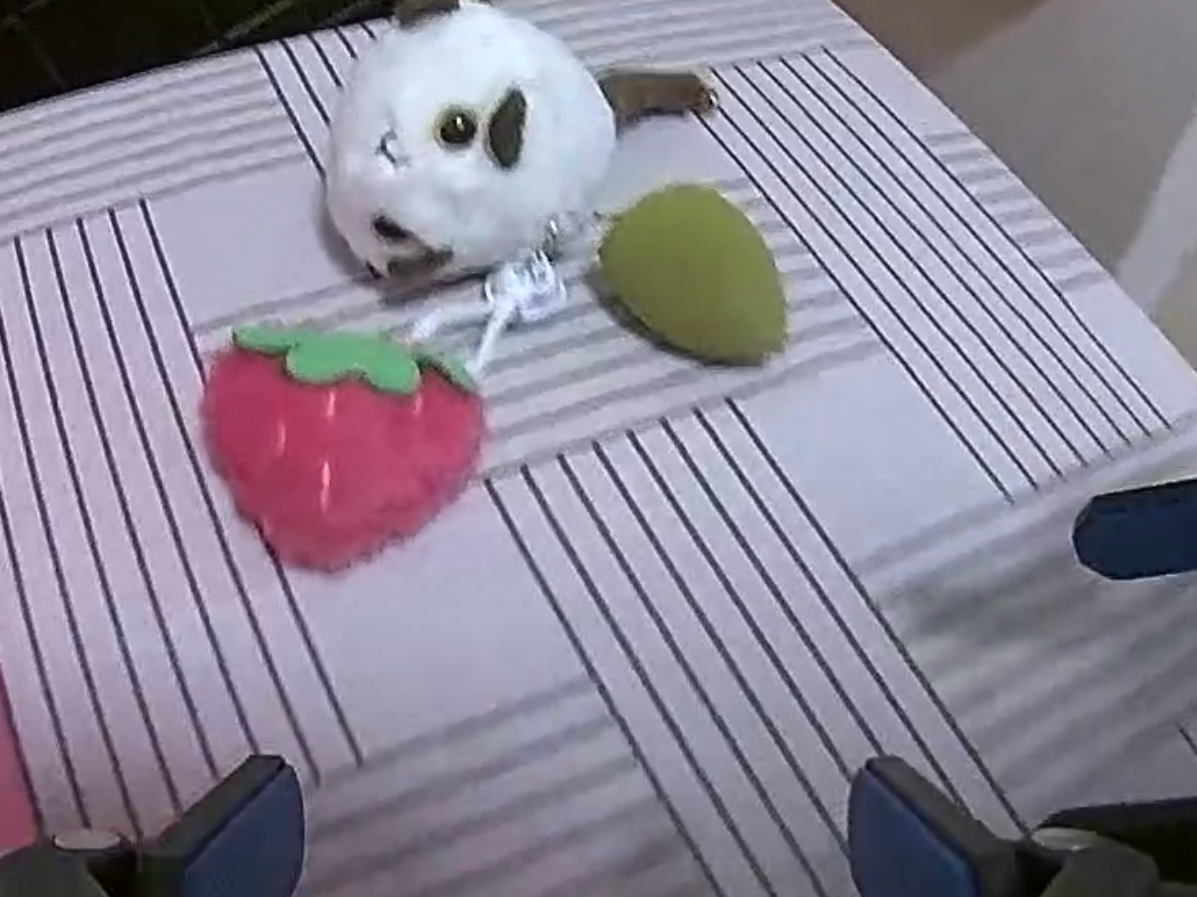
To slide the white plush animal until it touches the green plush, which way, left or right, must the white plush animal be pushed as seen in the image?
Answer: right
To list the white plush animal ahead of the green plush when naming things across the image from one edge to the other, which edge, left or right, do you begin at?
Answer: left
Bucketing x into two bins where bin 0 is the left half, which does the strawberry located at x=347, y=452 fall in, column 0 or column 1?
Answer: column 0
